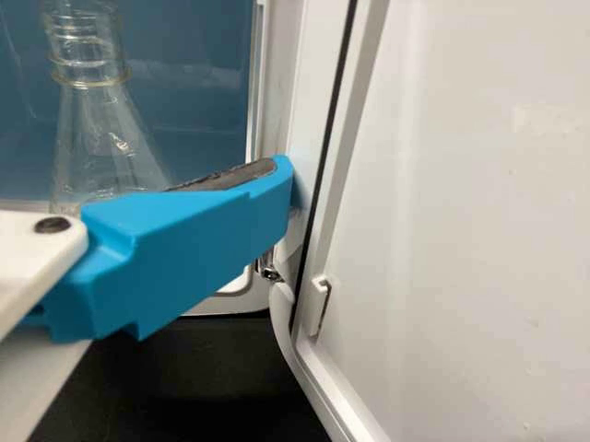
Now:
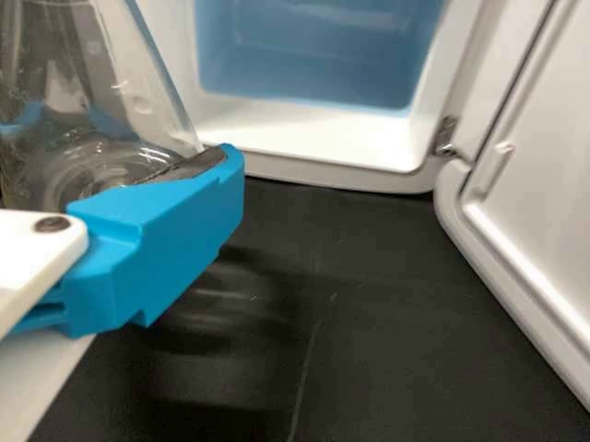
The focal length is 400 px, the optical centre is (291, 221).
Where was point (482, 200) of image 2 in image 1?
[313, 343]
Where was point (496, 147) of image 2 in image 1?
[314, 281]
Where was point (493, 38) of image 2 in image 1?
[288, 143]
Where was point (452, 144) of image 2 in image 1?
[274, 263]
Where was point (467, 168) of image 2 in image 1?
[292, 297]
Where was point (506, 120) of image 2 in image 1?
[316, 252]
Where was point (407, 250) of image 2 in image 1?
[237, 407]
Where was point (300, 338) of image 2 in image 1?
out of view
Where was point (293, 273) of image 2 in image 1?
out of view
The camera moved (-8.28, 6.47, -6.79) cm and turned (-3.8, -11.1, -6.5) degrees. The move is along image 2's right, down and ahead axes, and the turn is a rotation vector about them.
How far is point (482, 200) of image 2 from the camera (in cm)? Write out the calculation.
In image 1: (313, 343)
Lens distortion: small
Corrected for the turn = (313, 343) rotated by (3.8, 11.1, 6.5) degrees = (378, 323)
Parallax in y = 323 − 200 = 123 px
Pixels from centre = 323 − 221 = 102 px
Depth = (focal length × move down − pixels from centre × move ahead) ÷ parallax = (400 × 6.47 − 102 × (-6.79)) ÷ 123 = (2588 − (-692.58)) ÷ 123 = 3280.58 ÷ 123 = 26.7 cm
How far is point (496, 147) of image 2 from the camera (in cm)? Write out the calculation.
In image 1: (314, 281)
Lens distortion: small
Corrected for the turn = (314, 281) rotated by (3.8, 11.1, 6.5) degrees = (387, 262)
Parallax in y = 262 − 147 = 115 px
Pixels from centre = 262 − 221 = 41 px
Depth = (focal length × move down − pixels from centre × move ahead) ÷ parallax = (400 × 6.47 − 41 × (-6.79)) ÷ 115 = (2588 − (-278.39)) ÷ 115 = 2866.39 ÷ 115 = 24.9 cm
